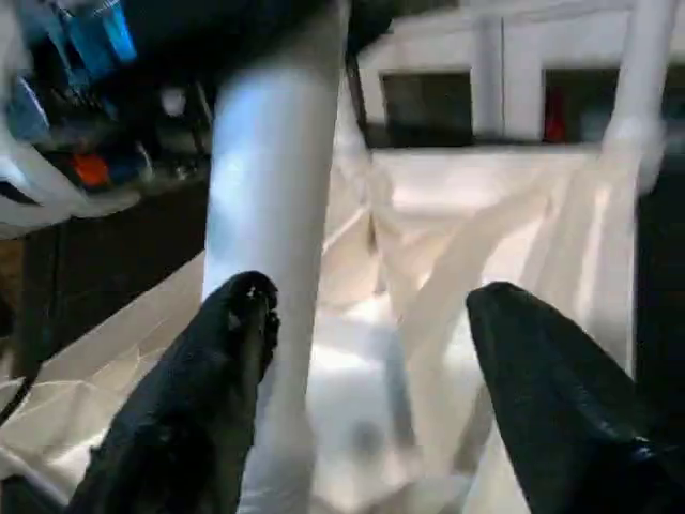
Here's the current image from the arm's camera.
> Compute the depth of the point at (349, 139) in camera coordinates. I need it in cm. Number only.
56.2
